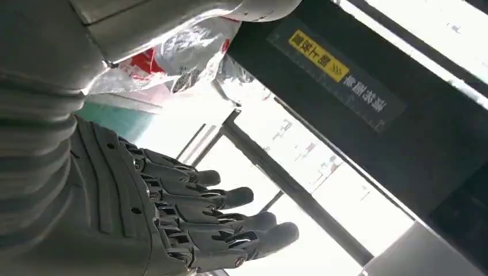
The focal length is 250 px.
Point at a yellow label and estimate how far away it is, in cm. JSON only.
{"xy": [300, 41], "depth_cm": 35.1}
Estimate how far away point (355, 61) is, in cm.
33.1
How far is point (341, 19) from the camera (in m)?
0.337
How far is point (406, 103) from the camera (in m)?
0.314
